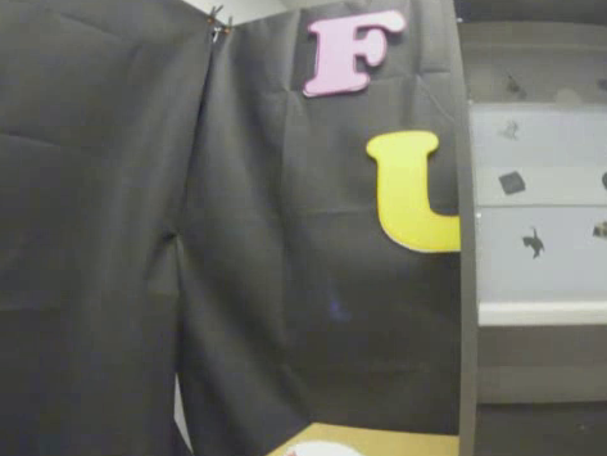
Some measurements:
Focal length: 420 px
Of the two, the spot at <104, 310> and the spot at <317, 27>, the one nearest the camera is the spot at <104, 310>.
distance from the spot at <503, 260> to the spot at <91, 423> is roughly 93.8 centimeters
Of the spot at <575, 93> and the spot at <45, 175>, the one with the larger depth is the spot at <45, 175>.
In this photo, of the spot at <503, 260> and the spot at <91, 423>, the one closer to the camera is the spot at <503, 260>.
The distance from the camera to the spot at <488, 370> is 56.8 centimeters.
